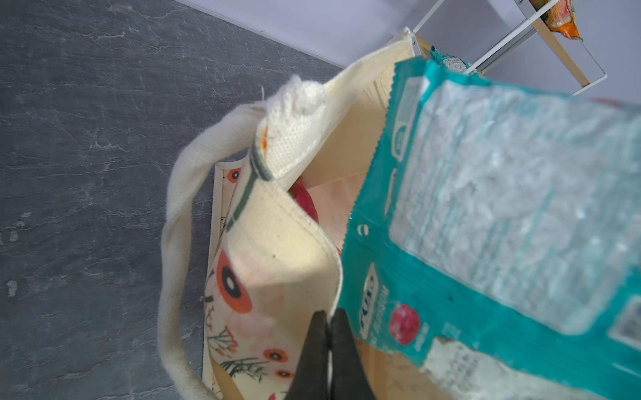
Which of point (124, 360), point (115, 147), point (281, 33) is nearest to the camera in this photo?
point (124, 360)

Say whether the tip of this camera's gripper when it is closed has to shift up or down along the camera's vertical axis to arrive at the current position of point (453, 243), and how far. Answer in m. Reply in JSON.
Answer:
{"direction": "up", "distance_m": 0.037}

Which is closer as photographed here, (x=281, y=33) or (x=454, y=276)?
(x=454, y=276)

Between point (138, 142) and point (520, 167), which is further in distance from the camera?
point (138, 142)

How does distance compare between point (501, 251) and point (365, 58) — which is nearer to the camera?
point (501, 251)

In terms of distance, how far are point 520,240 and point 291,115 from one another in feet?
0.256

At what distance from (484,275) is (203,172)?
11.6 cm

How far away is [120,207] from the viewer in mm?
274

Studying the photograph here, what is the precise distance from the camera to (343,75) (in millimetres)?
97

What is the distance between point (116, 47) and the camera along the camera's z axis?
13.41 inches

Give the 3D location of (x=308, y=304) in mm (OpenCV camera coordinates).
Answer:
(-7, 41, 91)

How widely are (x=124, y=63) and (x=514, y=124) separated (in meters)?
0.481

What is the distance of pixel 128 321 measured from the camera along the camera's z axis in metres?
0.242

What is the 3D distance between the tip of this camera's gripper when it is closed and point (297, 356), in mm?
21

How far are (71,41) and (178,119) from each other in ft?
0.521

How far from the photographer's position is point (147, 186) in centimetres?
29.6

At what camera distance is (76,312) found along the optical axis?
22.6 centimetres

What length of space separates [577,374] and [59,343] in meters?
0.367

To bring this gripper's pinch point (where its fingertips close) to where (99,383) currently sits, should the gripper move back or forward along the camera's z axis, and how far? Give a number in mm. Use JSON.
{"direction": "forward", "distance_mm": 123}

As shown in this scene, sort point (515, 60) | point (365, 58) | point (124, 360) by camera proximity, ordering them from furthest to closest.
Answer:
1. point (515, 60)
2. point (124, 360)
3. point (365, 58)

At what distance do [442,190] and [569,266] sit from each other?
0.113ft

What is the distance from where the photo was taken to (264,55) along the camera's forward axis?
0.496 metres

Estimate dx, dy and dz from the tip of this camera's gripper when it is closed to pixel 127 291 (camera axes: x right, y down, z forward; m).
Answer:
(-0.219, 0.047, 0.156)

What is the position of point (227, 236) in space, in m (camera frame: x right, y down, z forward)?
(-0.039, 0.015, 0.091)

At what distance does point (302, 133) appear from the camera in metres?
0.085

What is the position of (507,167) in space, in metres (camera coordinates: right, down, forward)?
(0.052, -0.008, 0.063)

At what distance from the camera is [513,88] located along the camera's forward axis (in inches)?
2.49
